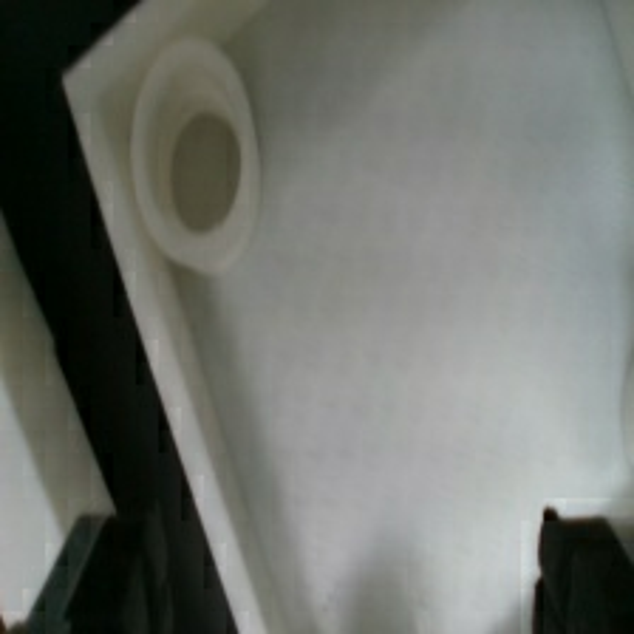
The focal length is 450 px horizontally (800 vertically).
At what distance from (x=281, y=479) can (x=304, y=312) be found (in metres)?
0.033

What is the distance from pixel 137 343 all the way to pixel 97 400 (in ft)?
0.054

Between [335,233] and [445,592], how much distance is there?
7.8 centimetres

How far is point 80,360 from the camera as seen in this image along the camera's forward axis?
14.7cm

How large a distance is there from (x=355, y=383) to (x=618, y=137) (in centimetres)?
10.2

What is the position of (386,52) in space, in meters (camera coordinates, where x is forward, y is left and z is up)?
(0.150, -0.022, 0.049)

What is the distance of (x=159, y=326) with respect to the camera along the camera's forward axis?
0.128m

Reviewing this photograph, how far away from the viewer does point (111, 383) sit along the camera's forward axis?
148mm

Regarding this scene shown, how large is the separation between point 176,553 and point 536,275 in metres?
0.132

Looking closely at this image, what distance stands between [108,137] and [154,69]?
17mm

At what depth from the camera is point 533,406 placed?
0.153m

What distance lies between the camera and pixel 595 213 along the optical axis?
15.2 cm

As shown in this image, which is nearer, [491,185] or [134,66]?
[134,66]

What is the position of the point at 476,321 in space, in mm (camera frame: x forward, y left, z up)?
(152, -53, -2)

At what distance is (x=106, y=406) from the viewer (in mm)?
148

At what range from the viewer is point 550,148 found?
5.97 inches

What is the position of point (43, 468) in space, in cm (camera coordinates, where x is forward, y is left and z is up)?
(12.3, 7.6, -2.4)

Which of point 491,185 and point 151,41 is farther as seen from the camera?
point 491,185

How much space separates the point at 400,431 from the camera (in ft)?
0.498

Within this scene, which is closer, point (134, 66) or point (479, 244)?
point (134, 66)

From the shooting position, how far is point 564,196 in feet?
0.498
